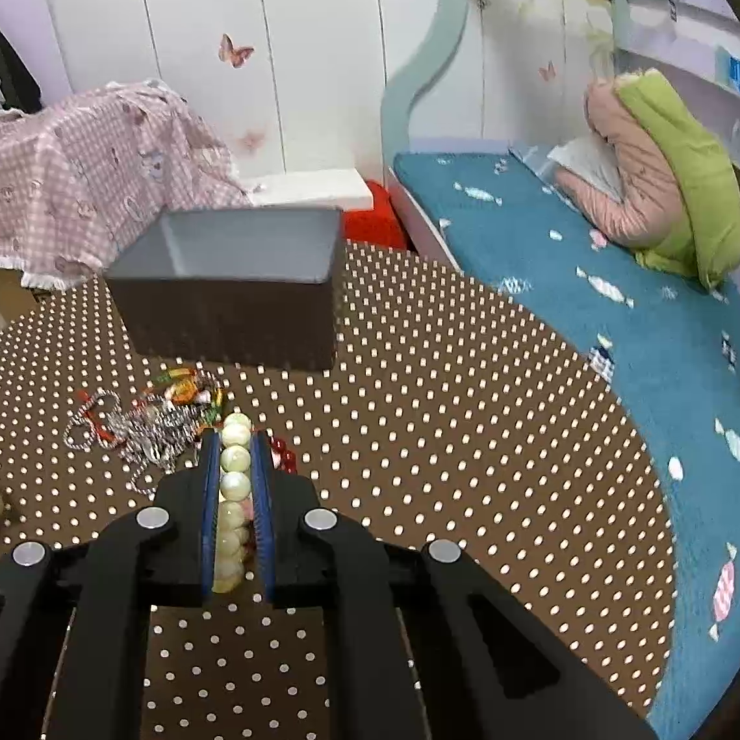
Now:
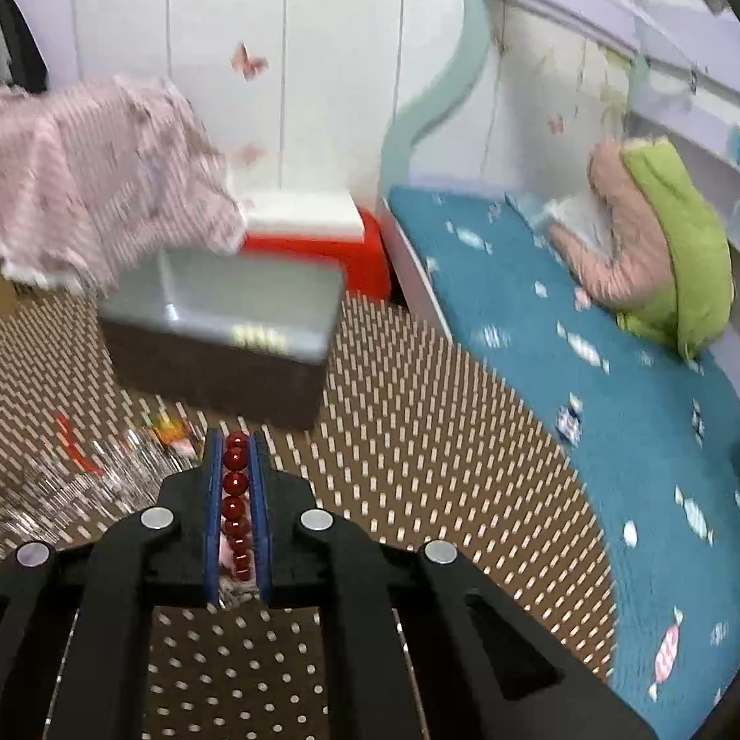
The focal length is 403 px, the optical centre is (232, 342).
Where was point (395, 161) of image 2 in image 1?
[394, 129]
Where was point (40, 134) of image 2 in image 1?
[41, 145]
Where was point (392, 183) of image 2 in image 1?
[395, 151]
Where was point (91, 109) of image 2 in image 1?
[87, 116]
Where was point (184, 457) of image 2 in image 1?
[204, 404]
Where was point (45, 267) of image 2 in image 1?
[62, 271]
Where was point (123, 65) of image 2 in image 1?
[113, 72]
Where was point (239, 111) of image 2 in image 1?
[234, 100]
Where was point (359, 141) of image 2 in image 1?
[356, 113]
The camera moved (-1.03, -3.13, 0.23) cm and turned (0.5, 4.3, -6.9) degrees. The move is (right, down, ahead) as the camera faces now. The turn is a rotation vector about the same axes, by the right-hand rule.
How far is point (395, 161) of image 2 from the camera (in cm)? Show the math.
Same point in image 1: (394, 129)
Lens distortion: too large to triangulate
Depth by eye ~ 126.7 cm
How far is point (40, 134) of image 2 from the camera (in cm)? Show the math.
Same point in image 1: (41, 145)
Lens distortion: too large to triangulate
Depth by eye ~ 64.0 cm
